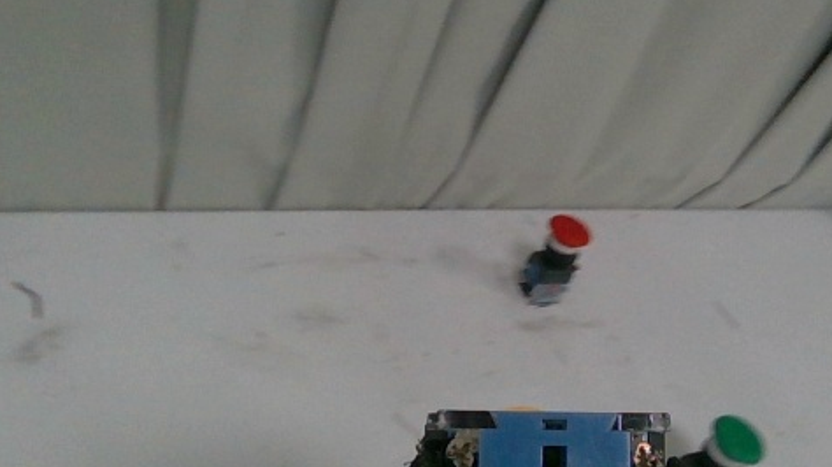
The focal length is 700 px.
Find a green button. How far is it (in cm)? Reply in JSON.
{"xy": [739, 443], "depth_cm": 45.4}
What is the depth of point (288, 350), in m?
0.479
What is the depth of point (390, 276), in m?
0.567
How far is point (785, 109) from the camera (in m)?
0.706
